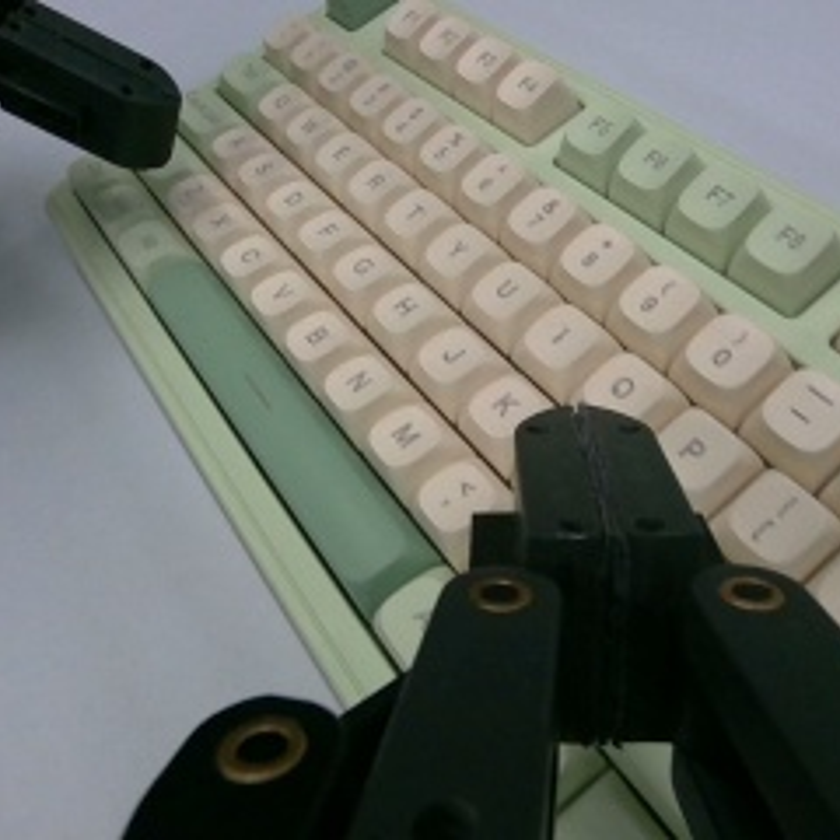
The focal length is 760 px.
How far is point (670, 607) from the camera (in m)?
0.074
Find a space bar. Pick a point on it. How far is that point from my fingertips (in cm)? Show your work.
Where the fingertips would meet: at (570, 463), depth ≈ 11.2 cm
Space bar: at (372, 551), depth ≈ 14.4 cm
Forward = object depth - fingertip depth = 14.4 - 11.2 = 3.2 cm
Right of the fingertips ≈ -3.5 cm
Down from the fingertips ≈ 1.8 cm
Total distance = √(forward² + right² + down²) = √(3.2² + (-3.5)² + 1.8²) = 5.1 cm
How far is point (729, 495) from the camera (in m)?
0.135
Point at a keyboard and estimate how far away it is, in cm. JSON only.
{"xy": [435, 246], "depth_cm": 18.1}
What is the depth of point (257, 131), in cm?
23.5
